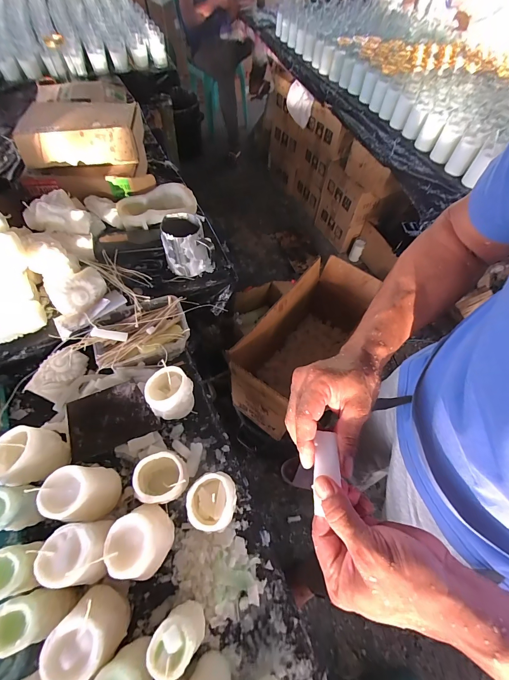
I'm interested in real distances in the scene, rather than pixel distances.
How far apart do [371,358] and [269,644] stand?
1.347ft

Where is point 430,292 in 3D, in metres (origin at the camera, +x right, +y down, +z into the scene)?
(0.215, -0.058, 0.361)

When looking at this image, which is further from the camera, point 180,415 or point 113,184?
point 113,184

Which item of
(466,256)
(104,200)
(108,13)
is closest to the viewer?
(466,256)

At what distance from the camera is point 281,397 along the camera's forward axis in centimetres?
62.9

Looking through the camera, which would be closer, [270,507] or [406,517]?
[406,517]

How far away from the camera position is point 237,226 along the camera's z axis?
6.023 ft

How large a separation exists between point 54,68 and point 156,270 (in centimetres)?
100.6

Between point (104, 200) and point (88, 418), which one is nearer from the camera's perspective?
point (88, 418)

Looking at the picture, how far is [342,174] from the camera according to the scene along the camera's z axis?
149.1 centimetres

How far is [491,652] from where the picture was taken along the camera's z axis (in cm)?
19.8

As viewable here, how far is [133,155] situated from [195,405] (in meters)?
0.607

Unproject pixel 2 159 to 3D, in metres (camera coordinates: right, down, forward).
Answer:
(-0.721, -0.517, 0.864)

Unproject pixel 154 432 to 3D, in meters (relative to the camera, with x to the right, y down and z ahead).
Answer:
(-0.173, 0.160, 0.526)

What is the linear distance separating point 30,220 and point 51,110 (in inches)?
12.58

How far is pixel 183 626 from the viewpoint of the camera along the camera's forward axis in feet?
1.127

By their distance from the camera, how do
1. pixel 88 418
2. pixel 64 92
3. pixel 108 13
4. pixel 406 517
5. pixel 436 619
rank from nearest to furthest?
1. pixel 436 619
2. pixel 406 517
3. pixel 88 418
4. pixel 64 92
5. pixel 108 13

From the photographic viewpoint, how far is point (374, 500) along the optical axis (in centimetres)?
111.2

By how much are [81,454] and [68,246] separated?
416 mm

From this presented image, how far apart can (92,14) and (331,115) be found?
1.076 meters

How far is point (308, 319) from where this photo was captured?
1066 mm

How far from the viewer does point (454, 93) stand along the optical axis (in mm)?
1123

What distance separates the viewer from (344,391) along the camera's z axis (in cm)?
29.3
